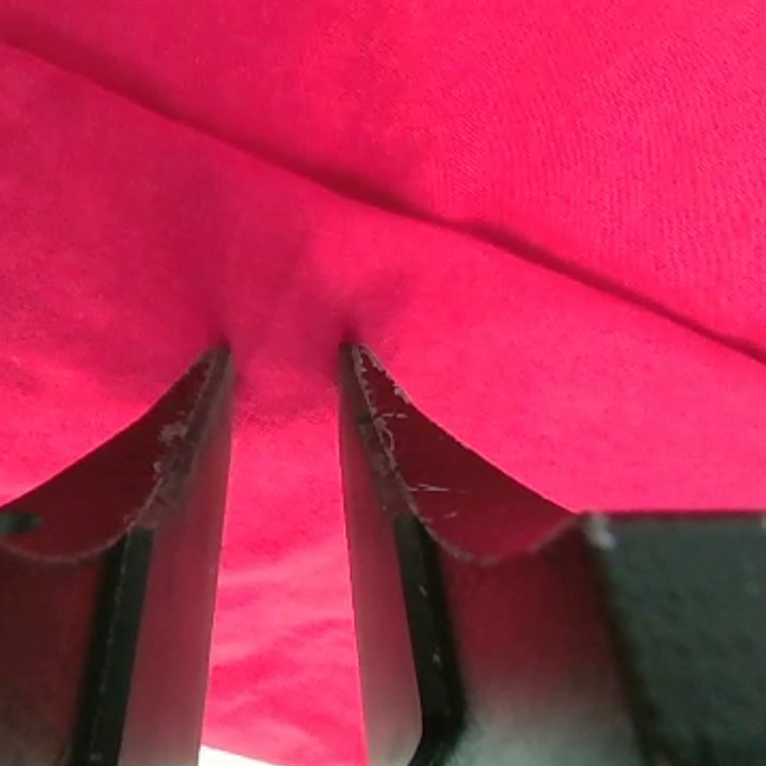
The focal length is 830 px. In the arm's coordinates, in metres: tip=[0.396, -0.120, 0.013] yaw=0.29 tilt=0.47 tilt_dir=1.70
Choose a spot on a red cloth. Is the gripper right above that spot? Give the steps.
Red cloth: pixel (35, 69)
Going straight down, the gripper lands at: (280, 356)
Gap right in the image: about -0.038 m
Gap up in the image: about 0.052 m
Image right, in the arm's axes = (cos(yaw), sin(yaw)) = (cos(0.29), sin(0.29)) = (0.958, 0.286)
Image up, in the arm's axes = (-sin(yaw), cos(yaw)) = (-0.286, 0.958)
Move = gap right * image right + gap up * image up = -0.038 * (0.958, 0.286) + 0.052 * (-0.286, 0.958) = (-0.051, 0.039) m
New position = tip + move = (0.396, -0.120) + (-0.051, 0.039) = (0.345, -0.081) m
Distance to move = sqrt((-0.051)^2 + 0.039^2) = 0.064 m
Lined up (within 0.02 m)? 0.064 >= 0.02, so no
